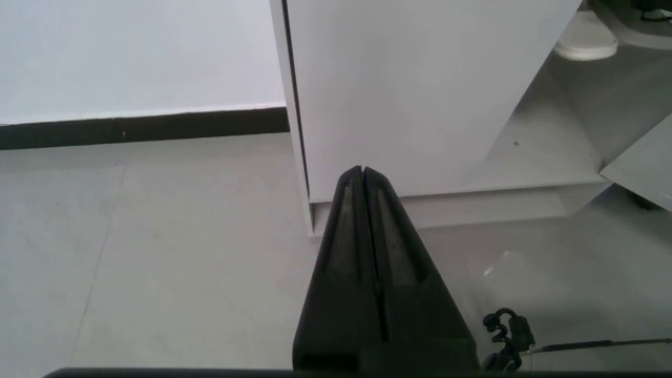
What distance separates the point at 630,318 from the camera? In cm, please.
50.3cm

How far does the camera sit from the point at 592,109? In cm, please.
48.6cm

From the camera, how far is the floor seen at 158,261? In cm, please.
53.4cm

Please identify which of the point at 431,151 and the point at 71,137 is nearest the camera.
The point at 431,151

